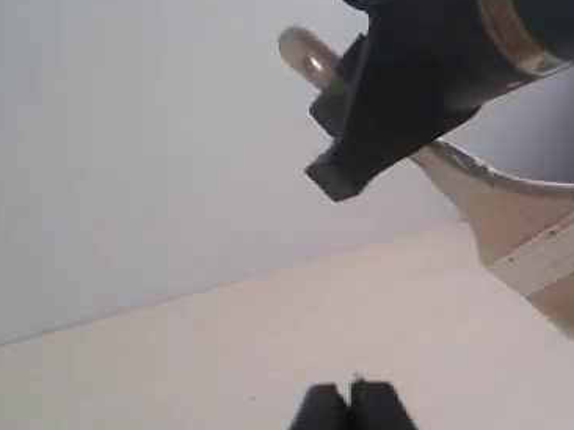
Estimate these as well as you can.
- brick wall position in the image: Can't see any brick wall
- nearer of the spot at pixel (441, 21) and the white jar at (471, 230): No white jar in this image
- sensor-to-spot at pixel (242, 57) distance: 80 cm
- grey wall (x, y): (47, 98)
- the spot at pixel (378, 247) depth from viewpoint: 99 cm
